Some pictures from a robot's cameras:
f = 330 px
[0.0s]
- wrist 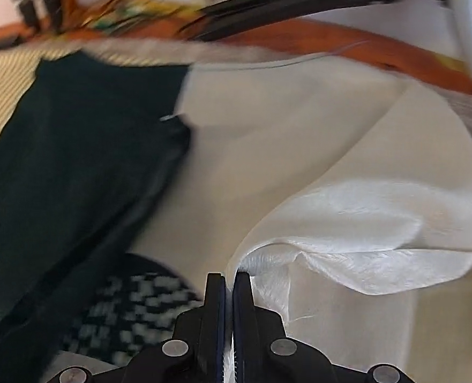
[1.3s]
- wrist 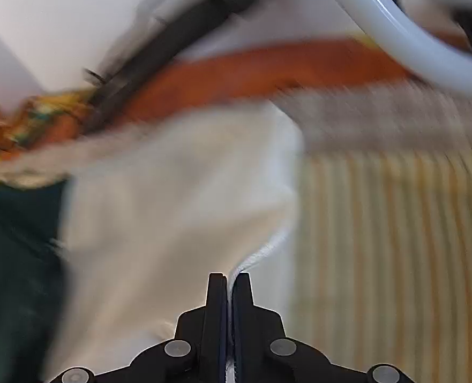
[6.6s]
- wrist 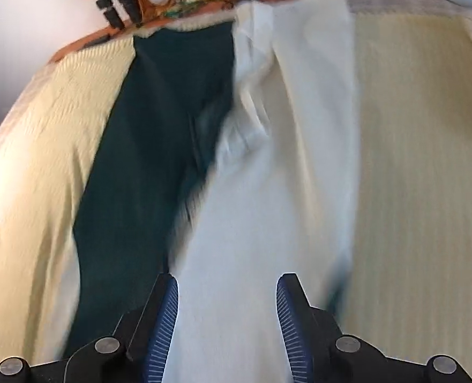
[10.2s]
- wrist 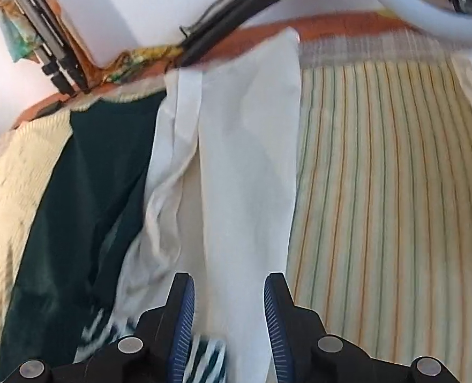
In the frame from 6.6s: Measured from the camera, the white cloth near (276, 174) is 9.1 inches away.
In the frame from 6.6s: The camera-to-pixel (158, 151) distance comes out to 11.2 inches.
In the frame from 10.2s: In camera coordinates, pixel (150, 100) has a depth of 12.8 inches.
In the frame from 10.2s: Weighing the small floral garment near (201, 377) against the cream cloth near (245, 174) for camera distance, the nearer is the small floral garment.
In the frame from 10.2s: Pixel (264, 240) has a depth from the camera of 7.0 inches.
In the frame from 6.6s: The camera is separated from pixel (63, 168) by 13.2 inches.
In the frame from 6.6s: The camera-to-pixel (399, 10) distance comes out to 11.5 inches.
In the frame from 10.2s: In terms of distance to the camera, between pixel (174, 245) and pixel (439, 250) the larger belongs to pixel (174, 245).
